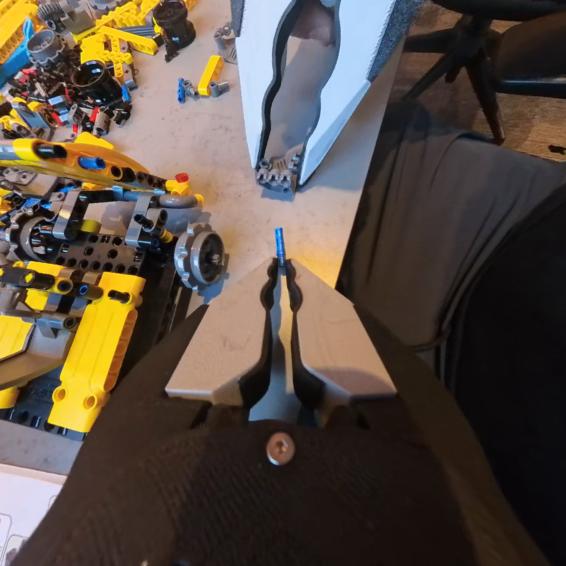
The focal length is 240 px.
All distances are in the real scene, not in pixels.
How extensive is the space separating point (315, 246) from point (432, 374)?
103mm

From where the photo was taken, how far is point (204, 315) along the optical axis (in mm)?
90

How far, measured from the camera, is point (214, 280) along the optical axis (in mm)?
145

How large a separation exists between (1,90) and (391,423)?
0.429 meters

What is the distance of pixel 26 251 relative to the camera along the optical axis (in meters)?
0.148

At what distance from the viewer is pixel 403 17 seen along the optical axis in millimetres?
110

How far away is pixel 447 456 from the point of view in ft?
0.171

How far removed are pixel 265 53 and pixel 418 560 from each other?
0.191 m

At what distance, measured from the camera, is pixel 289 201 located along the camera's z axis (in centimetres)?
16.8

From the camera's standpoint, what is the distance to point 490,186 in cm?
23.4

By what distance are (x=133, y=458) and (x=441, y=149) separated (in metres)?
0.335

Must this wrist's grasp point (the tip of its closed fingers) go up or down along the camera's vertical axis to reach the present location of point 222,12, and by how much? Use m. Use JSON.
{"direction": "up", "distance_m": 0.247}

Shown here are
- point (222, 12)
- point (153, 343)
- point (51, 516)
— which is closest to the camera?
point (51, 516)

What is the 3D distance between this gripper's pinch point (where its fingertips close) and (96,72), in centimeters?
24.1

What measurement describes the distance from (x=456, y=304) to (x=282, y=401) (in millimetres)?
185

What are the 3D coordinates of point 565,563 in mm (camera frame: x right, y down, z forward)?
(156, 155, 132)

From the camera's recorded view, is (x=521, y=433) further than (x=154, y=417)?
Yes

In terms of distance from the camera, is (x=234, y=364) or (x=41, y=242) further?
(x=41, y=242)

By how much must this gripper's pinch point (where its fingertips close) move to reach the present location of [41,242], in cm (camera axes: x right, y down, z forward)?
(-15.6, -1.1, 0.1)

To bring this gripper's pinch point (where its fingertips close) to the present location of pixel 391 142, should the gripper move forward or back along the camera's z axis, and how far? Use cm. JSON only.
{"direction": "forward", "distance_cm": 10.7}

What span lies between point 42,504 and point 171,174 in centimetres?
22.2

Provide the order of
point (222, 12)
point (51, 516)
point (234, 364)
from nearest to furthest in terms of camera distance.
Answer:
point (51, 516) < point (234, 364) < point (222, 12)

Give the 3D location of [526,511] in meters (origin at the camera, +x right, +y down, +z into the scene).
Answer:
(0.149, 0.141, 0.146)

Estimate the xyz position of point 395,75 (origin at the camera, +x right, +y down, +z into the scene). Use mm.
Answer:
(87, -161, 184)

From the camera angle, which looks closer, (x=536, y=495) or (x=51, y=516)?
(x=51, y=516)

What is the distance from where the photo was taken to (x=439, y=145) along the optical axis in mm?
252

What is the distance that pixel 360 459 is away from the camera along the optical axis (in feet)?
0.158
